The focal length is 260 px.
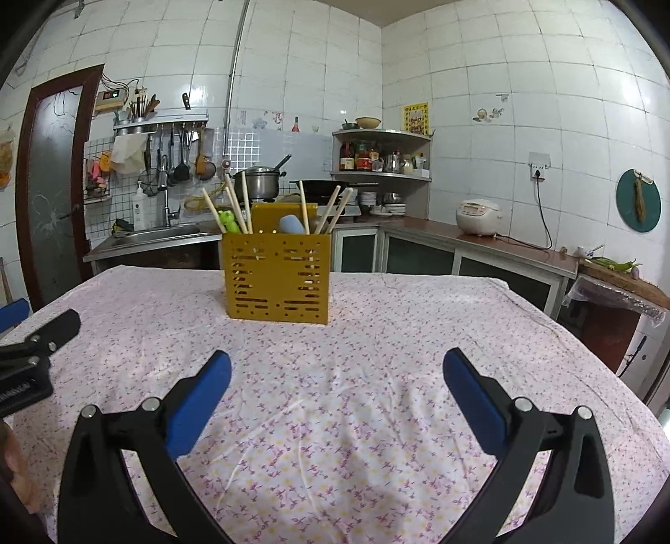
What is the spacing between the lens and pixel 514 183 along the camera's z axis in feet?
4.035

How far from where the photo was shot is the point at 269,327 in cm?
34.5

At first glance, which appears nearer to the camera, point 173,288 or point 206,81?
point 173,288

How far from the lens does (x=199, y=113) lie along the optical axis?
1168mm

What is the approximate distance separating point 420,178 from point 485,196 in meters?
0.491

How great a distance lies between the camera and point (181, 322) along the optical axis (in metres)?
0.330

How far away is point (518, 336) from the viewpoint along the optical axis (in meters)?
0.324

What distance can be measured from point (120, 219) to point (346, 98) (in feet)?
5.979

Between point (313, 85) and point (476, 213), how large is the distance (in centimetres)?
144.5

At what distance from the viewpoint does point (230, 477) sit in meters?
0.133

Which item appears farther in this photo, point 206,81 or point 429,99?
point 429,99

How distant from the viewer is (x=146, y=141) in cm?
97.5

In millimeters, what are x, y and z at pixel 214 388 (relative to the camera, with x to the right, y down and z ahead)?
(-48, 45, 87)

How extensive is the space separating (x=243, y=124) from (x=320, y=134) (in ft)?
1.934

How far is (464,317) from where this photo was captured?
390mm

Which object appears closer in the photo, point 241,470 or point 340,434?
point 241,470

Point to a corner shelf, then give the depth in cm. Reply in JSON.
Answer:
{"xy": [379, 160], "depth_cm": 173.7}

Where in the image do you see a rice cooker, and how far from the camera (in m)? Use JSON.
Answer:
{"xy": [478, 217], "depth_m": 1.169}

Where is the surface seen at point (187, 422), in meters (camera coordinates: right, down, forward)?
(-0.048, 0.048, 0.063)
